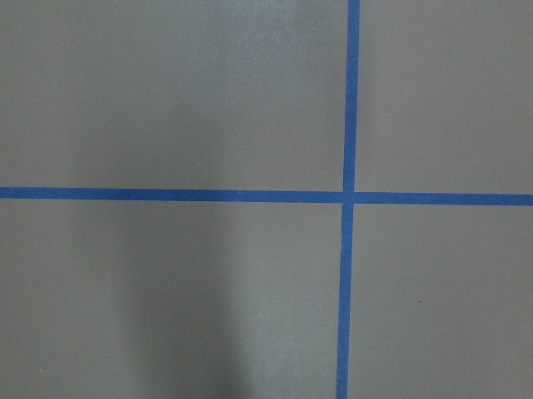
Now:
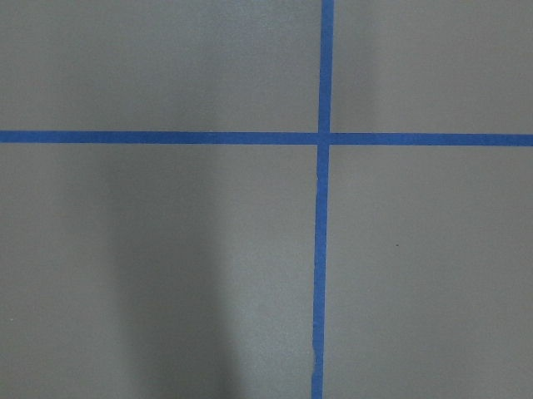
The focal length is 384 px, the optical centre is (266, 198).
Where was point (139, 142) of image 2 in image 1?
[170, 199]
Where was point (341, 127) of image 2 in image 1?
[366, 187]
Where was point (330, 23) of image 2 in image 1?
[355, 88]
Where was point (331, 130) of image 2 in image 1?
[356, 190]
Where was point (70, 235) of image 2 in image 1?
[100, 288]
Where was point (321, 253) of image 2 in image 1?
[345, 308]
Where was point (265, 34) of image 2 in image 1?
[293, 98]
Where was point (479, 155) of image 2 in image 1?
[498, 215]
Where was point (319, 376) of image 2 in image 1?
out of view
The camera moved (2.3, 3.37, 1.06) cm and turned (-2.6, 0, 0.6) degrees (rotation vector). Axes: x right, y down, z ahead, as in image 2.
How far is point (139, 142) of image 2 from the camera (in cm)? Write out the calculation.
In image 1: (170, 199)
Lens distortion: small
Without the rotation = (170, 199) rotated by (2.6, 0, -0.6) degrees = (170, 183)
Shift in y = 183 - 142 = 41 px
Pixels from centre = 183 - 198 = -15 px
Depth = (focal length * move down - pixels from centre * move ahead) / shift = (384 * 3.37 - (-15) * 1.06) / 41 = (1294.08 - (-15.9)) / 41 = 1309.98 / 41 = 32.0 cm
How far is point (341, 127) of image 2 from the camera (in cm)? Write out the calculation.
In image 1: (366, 187)
Lens distortion: small
Without the rotation = (366, 187) rotated by (2.6, 0, -0.6) degrees = (366, 168)
Shift in y = 168 - 127 = 41 px
Pixels from centre = 168 - 198 = -30 px
Depth = (focal length * move down - pixels from centre * move ahead) / shift = (384 * 3.37 - (-30) * 1.06) / 41 = (1294.08 - (-31.8)) / 41 = 1325.88 / 41 = 32.3 cm
